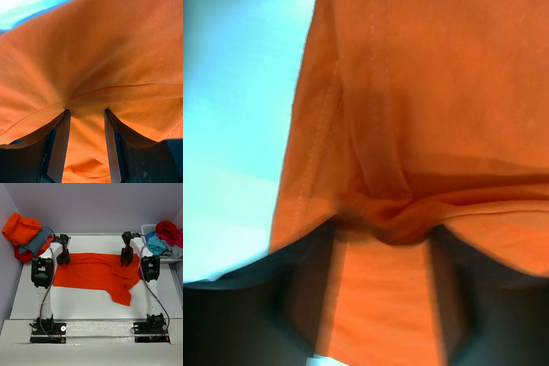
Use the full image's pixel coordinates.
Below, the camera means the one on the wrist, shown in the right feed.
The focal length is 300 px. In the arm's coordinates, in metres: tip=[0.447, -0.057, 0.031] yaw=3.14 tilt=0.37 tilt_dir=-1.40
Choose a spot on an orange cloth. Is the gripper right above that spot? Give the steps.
Orange cloth: pixel (490, 91)
Where the gripper would land: (381, 219)
Offset right in the image ≈ 0.046 m
Offset up in the image ≈ 0.062 m
Image right, in the arm's axes = (cos(yaw), sin(yaw)) = (cos(3.14), sin(3.14)) = (-1.000, 0.002)
Image up, in the arm's axes = (-sin(yaw), cos(yaw)) = (-0.002, -1.000)
Move = offset right × image right + offset up × image up = 0.046 × (-1.000, 0.002) + 0.062 × (-0.002, -1.000) = (-0.046, -0.062) m
Goal = tip + move = (0.447, -0.057) + (-0.046, -0.062) = (0.401, -0.119) m
Length of the move = √((-0.046)² + (-0.062)²) = 0.077 m
Lined up (within 0.02 m)? 0.077 ≥ 0.02, so no
